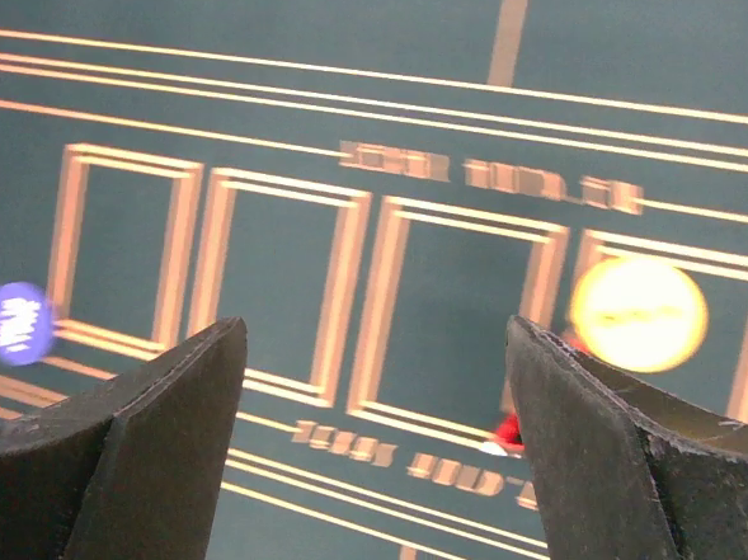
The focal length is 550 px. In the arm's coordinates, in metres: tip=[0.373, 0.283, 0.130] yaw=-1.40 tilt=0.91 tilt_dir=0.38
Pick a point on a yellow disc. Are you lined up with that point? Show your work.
Yellow disc: at (638, 313)
Spot straight below the gripper: (434, 334)
Gap right in the picture ≈ 0.088 m
Gap up in the picture ≈ 0.010 m
Picture right, in the arm's axes = (cos(yaw), sin(yaw)) = (cos(-1.40), sin(-1.40)) = (0.170, -0.985)
Picture up, in the arm's axes = (-sin(yaw), cos(yaw)) = (0.985, 0.170)
Move = gap right · picture right + gap up · picture up = 0.088 · (0.170, -0.985) + 0.010 · (0.985, 0.170) = (0.025, -0.085) m
Target = tip + move = (0.373, 0.283) + (0.025, -0.085) = (0.398, 0.198) m
Distance to move = √(0.025² + (-0.085)²) = 0.089 m
Lined up (within 0.02 m)? 0.089 ≥ 0.02, so no
